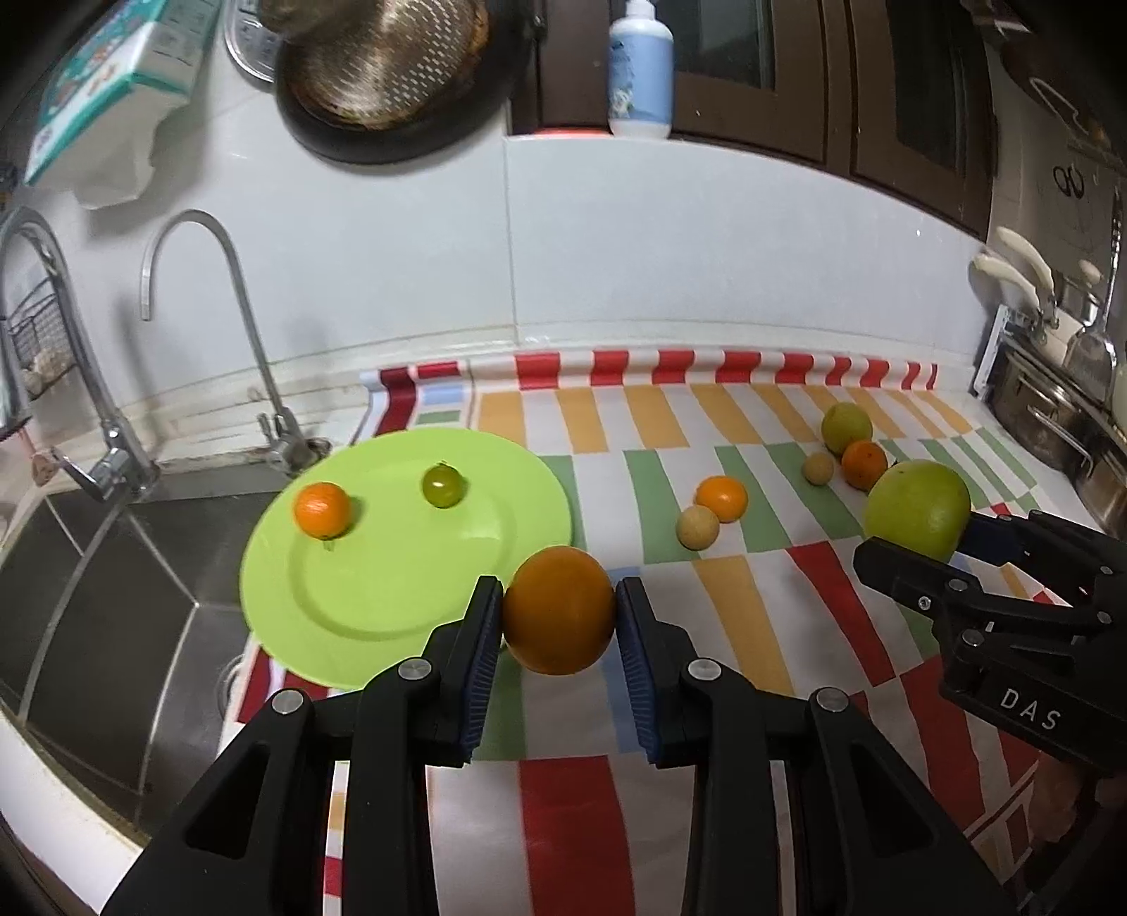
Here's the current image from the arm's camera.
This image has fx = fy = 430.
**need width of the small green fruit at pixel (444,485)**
about 2.9 cm

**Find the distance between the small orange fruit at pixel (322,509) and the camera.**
about 24.6 cm

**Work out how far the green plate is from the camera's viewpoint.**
about 22.4 cm

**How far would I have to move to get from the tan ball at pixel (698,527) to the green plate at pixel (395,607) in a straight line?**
about 18.3 cm

